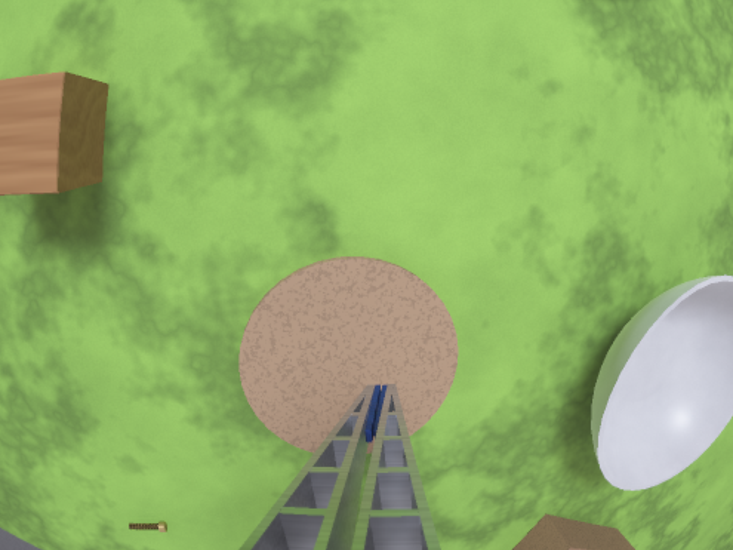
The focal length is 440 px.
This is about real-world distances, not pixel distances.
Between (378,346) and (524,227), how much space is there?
85 millimetres

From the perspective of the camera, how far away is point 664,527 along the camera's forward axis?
0.305 m

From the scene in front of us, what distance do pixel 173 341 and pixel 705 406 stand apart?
1.036 feet

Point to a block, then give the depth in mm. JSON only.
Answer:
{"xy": [40, 134], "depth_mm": 111}

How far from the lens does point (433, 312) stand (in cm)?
18.9

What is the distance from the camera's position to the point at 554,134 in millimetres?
178

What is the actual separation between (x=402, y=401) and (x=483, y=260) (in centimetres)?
7.5

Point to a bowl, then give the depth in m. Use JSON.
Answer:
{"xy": [674, 380], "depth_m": 0.234}

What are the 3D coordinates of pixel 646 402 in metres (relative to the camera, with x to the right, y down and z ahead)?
(0.178, 0.083, 0.234)

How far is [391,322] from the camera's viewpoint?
0.614ft

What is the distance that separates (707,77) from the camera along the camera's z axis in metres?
0.180

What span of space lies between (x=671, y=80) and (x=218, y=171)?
0.227 metres

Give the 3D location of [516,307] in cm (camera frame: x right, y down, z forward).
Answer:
(7.1, 1.5, 20.0)

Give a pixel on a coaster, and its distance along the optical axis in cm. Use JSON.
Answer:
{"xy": [345, 347], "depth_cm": 18.7}

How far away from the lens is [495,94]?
0.169m

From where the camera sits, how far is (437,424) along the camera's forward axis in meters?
0.212

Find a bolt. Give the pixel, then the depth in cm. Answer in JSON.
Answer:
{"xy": [150, 527], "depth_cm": 19.8}

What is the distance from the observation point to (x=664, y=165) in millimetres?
192
